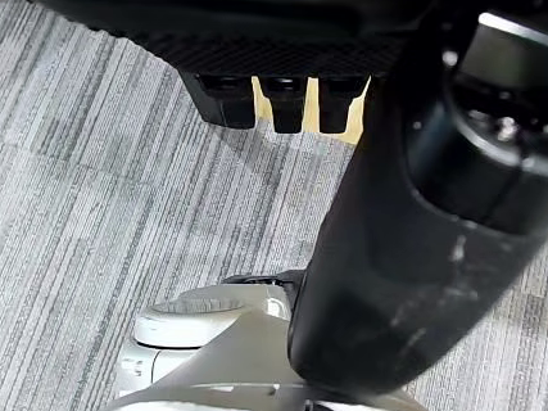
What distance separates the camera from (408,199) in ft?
0.158

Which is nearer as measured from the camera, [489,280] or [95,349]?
[489,280]

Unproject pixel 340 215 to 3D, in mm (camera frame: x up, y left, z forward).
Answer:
(-2, -11, 61)

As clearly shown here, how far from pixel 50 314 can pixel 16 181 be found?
0.221 meters

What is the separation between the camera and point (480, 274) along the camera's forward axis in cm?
5.1

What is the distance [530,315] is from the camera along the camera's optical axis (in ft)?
2.159

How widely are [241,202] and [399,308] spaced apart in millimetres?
608

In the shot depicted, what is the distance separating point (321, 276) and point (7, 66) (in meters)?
0.830

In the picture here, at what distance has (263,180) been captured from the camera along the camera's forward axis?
2.193 feet

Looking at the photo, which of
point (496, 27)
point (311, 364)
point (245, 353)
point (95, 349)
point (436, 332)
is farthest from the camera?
point (95, 349)

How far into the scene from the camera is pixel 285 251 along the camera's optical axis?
65.0 centimetres

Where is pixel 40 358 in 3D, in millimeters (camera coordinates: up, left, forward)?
(-230, 349, 637)

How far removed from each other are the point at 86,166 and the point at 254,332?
63.4cm

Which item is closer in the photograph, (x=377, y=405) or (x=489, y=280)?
(x=489, y=280)

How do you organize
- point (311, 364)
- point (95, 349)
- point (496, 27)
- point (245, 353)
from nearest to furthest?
point (496, 27) → point (311, 364) → point (245, 353) → point (95, 349)

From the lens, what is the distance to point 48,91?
699 mm

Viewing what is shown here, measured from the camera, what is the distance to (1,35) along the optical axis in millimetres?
719

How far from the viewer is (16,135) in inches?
27.08

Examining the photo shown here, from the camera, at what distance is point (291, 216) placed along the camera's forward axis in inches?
25.93

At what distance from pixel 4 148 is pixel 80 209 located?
0.166m

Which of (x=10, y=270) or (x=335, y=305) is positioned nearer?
(x=335, y=305)

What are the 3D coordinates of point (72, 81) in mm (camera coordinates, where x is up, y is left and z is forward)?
(214, 344, 701)
